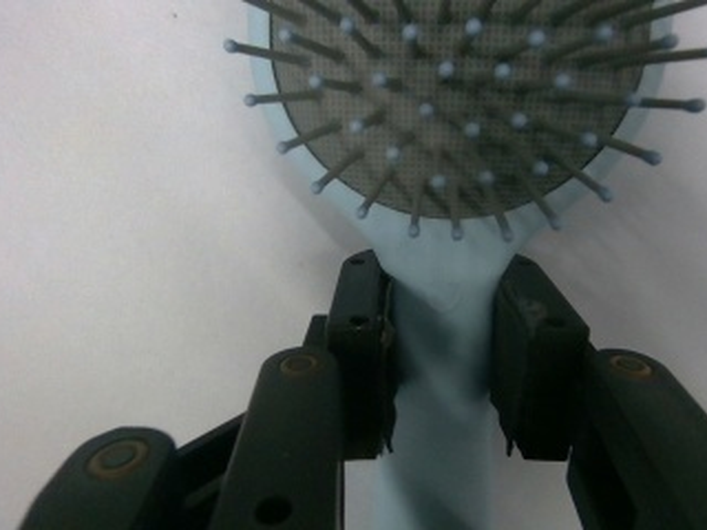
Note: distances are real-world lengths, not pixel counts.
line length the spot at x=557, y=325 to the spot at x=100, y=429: 0.105 metres
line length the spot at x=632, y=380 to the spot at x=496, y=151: 0.038 metres
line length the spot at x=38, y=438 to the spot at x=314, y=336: 0.079 metres
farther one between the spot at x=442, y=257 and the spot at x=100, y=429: the spot at x=100, y=429
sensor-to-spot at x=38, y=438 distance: 0.116 metres
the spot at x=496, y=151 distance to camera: 0.072 metres
